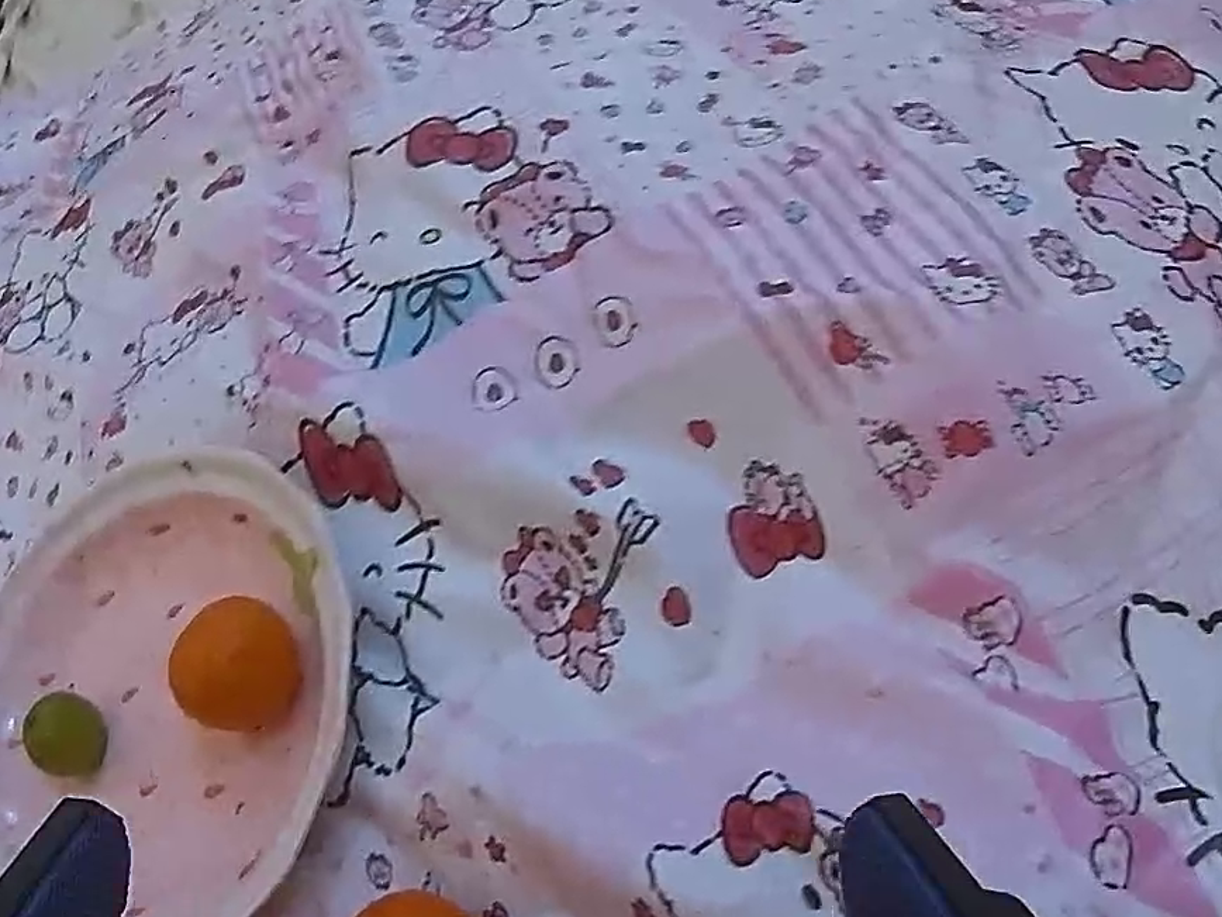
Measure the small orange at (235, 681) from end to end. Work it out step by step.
Actual size ~ 4.2 cm
Endpoints: (235, 596), (235, 730)
Size in pixels = 730 - 596 = 134 px
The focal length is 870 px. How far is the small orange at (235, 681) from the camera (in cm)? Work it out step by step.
Distance = focal length * actual size / size in pixels = 870 * 4.2 / 134 = 27.3 cm
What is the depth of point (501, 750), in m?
0.220
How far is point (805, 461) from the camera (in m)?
0.218
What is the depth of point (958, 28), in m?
0.245
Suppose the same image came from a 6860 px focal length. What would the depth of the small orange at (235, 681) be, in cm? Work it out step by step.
Distance = focal length * actual size / size in pixels = 6860 * 4.2 / 134 = 215.0 cm
